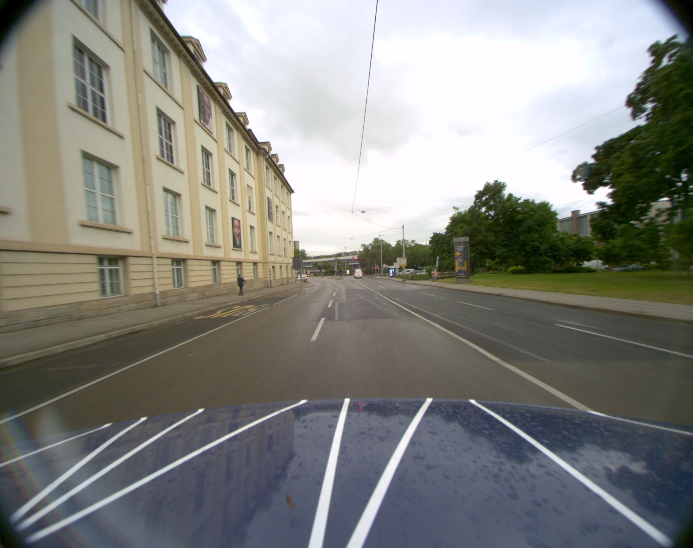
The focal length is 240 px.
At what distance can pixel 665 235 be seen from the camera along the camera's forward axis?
1338cm

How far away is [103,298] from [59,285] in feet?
7.76

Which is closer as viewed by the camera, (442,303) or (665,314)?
(665,314)

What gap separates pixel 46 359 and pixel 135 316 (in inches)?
234

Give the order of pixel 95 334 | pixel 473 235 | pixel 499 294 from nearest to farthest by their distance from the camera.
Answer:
1. pixel 95 334
2. pixel 499 294
3. pixel 473 235

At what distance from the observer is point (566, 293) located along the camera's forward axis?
1271 centimetres

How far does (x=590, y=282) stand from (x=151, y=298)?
84.6 feet

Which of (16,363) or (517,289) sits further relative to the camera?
(517,289)

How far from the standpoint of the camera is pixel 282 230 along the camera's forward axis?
40.1 m

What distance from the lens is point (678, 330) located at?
625 cm

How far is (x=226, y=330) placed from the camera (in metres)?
7.98

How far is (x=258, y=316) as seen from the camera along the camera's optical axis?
10.3m

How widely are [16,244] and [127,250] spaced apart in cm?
412

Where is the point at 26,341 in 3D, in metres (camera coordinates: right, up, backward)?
(-9.23, -1.86, -6.98)

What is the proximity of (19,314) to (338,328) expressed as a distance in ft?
34.3

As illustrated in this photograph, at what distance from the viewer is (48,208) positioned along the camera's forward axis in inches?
351

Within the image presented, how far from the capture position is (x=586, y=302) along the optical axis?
10236 mm

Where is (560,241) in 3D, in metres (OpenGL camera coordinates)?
(29.96, 4.93, -34.31)

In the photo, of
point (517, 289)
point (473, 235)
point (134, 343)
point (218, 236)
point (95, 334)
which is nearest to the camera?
point (134, 343)

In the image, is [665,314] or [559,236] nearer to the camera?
[665,314]

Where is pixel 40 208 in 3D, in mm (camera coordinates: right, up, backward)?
(-10969, 2443, -8693)

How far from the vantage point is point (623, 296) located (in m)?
10.5

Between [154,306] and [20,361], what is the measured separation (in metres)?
8.80
